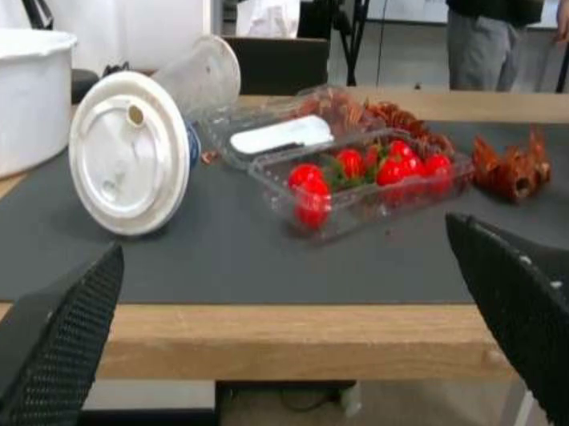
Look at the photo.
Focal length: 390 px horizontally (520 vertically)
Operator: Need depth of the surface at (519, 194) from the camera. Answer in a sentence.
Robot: Seen from the camera, the surface at (519, 194) lies at a depth of 376 mm.
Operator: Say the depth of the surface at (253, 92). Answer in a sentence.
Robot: The image puts the surface at (253, 92) at a depth of 729 mm.
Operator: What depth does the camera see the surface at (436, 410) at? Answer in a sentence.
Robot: In this image, the depth of the surface at (436, 410) is roughly 1259 mm.
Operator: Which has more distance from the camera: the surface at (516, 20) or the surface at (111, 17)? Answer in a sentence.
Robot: Of the surface at (111, 17) and the surface at (516, 20), the more remote from the camera is the surface at (516, 20).
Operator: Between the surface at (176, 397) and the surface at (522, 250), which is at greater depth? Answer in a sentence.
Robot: Between the surface at (176, 397) and the surface at (522, 250), the object deeper in the scene is the surface at (176, 397).
